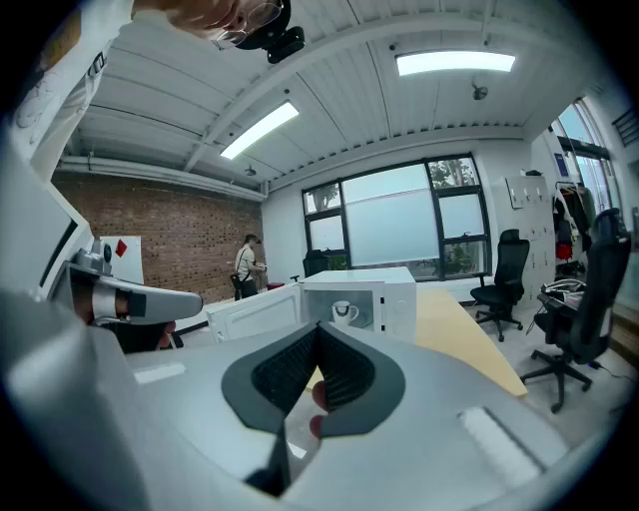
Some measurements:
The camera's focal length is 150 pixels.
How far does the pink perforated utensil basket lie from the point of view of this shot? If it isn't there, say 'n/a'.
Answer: n/a
How far apart, point to point, are the surface at (383, 160) and the surface at (295, 239)?
Answer: 8.1 ft
Point to the cup, then give the depth in feet. If it isn't there, say 'n/a'.
Answer: (341, 311), 1.9 ft
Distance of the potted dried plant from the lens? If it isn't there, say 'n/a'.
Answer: n/a
how far the surface at (425, 266) from the surface at (455, 258)
Answer: 1.8 ft
